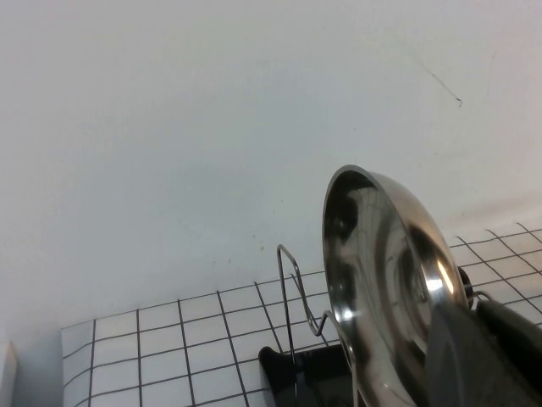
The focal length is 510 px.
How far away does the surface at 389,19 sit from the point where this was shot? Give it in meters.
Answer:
0.539 m
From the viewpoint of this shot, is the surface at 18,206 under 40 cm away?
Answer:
no
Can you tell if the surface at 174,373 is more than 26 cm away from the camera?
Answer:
yes
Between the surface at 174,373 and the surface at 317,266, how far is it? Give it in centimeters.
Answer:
23.5 cm
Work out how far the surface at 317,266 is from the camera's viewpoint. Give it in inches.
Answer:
26.4 in
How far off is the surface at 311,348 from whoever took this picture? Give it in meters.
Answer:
0.549 m
